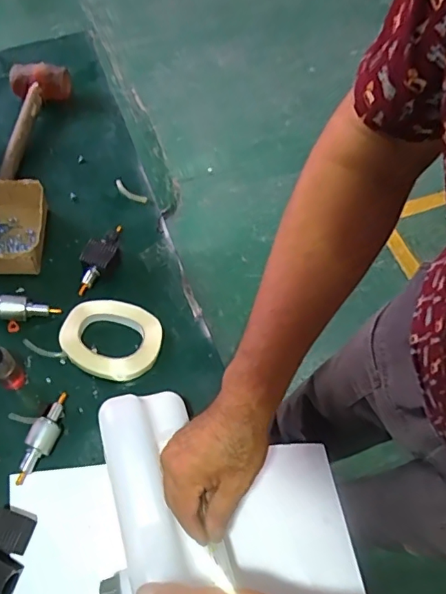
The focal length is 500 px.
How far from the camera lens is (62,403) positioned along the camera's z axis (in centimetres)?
58.3

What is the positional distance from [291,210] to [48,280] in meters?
0.397

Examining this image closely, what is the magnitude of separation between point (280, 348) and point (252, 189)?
149.2 cm

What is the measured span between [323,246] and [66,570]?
17.25 inches

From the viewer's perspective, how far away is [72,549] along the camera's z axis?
1.713 ft

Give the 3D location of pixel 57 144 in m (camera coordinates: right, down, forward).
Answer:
(-0.286, -0.248, 0.830)

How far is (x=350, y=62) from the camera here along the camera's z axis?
2.253 meters

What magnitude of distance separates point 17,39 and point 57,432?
2184 millimetres

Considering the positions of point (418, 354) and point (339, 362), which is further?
point (339, 362)

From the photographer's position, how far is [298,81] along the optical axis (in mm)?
2206

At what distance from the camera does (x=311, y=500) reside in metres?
0.587

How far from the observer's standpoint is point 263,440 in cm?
43.2

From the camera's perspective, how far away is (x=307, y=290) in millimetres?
432

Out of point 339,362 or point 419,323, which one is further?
point 339,362

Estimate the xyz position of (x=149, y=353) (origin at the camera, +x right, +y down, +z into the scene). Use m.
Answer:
(-0.101, 0.077, 0.630)

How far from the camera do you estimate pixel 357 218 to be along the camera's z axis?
0.434 meters

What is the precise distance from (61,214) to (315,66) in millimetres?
1756

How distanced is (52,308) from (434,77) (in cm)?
49.5

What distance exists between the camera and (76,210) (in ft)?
2.537

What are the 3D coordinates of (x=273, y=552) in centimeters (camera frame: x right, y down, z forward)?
(5.2, 29.3, 55.2)
